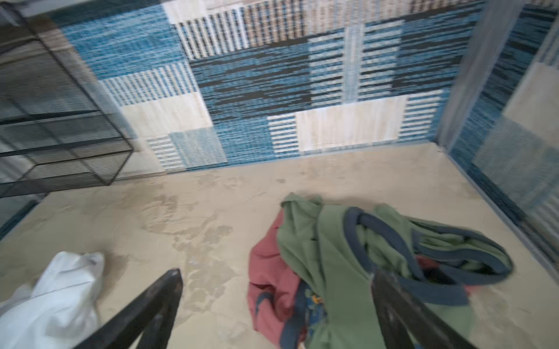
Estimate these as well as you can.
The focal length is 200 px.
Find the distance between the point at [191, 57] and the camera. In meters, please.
around 0.406 meters
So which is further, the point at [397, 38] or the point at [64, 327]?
the point at [397, 38]
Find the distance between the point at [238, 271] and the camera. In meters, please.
around 0.341 meters
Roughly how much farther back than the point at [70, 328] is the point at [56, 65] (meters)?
around 0.105 meters
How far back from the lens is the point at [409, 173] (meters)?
around 0.419 meters
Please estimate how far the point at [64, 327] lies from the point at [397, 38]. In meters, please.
around 0.720 meters
